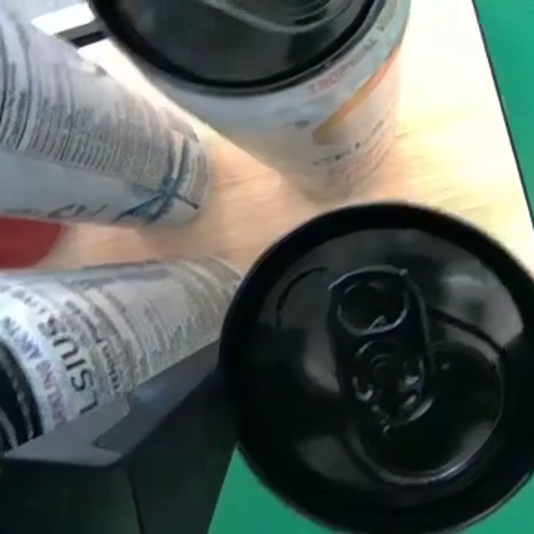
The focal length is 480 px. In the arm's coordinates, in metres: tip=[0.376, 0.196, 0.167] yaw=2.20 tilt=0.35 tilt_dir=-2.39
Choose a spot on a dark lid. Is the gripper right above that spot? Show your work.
Dark lid: pixel (387, 334)
Where the gripper would land: (385, 356)
Offset right in the image ≈ 0.000 m
Offset up in the image ≈ 0.009 m
Image right, in the arm's axes = (cos(yaw), sin(yaw)) = (cos(2.20), sin(2.20)) = (-0.589, 0.808)
Image up, in the arm's axes = (-sin(yaw), cos(yaw)) = (-0.808, -0.589)
Move = offset right * image right + offset up * image up = 0.000 * (-0.589, 0.808) + 0.009 * (-0.808, -0.589) = (-0.007, -0.005) m
New position = tip + move = (0.376, 0.196) + (-0.007, -0.005) = (0.369, 0.191) m
Distance to move = sqrt((-0.007)^2 + (-0.005)^2) = 0.009 m
Lined up (within 0.02 m)? 0.009 < 0.02, so yes
